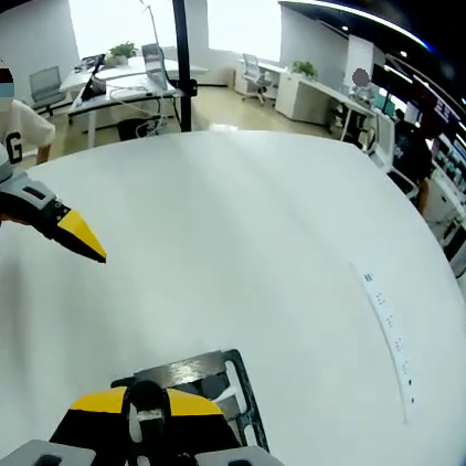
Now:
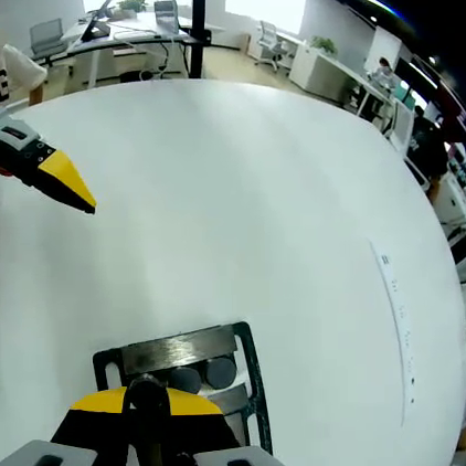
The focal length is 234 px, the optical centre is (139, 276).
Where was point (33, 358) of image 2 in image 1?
[56, 385]
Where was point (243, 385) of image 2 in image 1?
[234, 397]
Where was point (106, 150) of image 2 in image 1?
[112, 207]
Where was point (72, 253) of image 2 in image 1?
[87, 298]
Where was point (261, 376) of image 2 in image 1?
[252, 392]
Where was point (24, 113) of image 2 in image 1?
[39, 170]
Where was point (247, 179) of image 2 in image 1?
[234, 225]
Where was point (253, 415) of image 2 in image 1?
[249, 426]
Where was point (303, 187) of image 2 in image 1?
[285, 225]
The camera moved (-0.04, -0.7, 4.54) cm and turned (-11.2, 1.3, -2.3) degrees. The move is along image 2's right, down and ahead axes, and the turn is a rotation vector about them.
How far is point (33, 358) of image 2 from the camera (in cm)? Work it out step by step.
In image 1: (56, 385)
Lens distortion: too large to triangulate
Depth: about 19.2 cm
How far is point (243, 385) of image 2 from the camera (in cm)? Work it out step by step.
In image 1: (234, 397)
Lens distortion: too large to triangulate
Depth: about 13.6 cm
